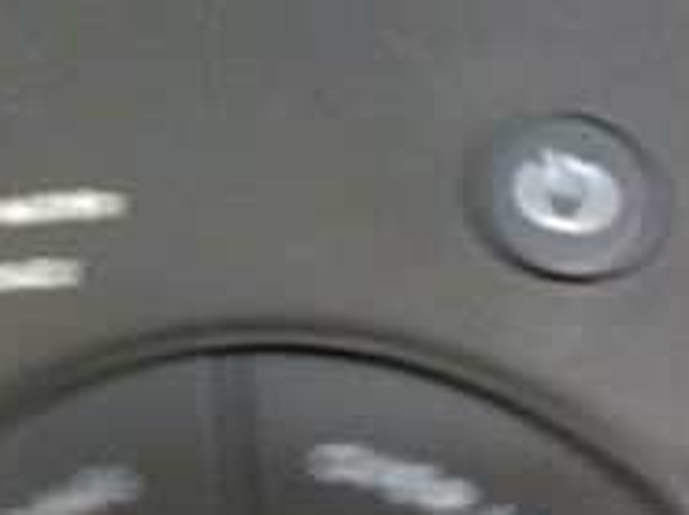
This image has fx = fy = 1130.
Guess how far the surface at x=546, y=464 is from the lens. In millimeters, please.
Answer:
69 millimeters
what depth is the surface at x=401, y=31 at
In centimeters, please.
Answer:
8.2 centimeters
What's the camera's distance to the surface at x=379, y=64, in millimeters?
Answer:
81 millimeters
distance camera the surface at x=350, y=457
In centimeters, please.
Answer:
7.0 centimeters
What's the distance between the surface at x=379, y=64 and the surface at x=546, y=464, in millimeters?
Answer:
30 millimeters
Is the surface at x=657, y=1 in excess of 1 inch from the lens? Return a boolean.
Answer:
True
